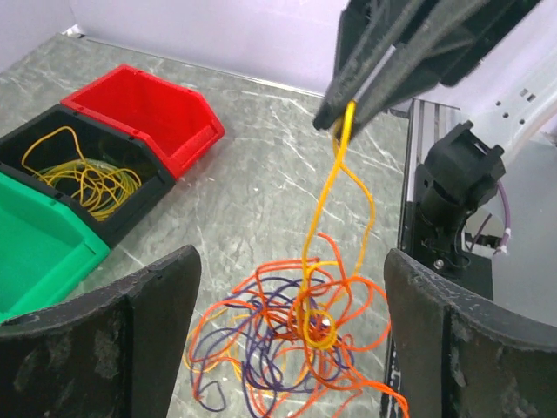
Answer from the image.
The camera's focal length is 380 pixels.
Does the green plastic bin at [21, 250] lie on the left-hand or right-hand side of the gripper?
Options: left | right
left
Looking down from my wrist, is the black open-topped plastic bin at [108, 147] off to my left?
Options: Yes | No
Yes
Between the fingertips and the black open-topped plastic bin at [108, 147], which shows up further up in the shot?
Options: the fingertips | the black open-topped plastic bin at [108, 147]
the black open-topped plastic bin at [108, 147]
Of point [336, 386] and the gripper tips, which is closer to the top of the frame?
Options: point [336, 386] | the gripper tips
the gripper tips
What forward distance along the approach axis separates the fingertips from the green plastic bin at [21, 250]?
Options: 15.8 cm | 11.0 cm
15.8 cm
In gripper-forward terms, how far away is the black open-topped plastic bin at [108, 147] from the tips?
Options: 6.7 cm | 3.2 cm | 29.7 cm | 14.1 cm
29.7 cm
